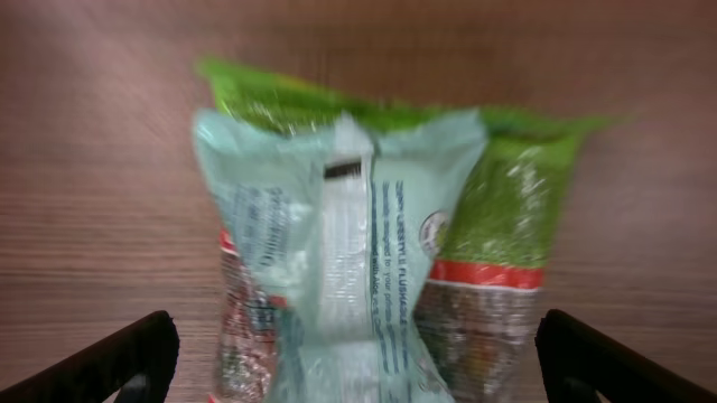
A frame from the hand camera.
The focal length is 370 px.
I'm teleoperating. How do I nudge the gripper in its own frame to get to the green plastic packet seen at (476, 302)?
You'd move 4.5 cm to the right, 2.1 cm down and 3.5 cm forward.
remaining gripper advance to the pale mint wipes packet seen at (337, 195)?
About 2.5 cm along the axis.
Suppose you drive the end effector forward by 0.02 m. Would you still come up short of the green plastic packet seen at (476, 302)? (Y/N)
Y
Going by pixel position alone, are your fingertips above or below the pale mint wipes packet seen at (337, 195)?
In the photo, the fingertips are below the pale mint wipes packet seen at (337, 195).
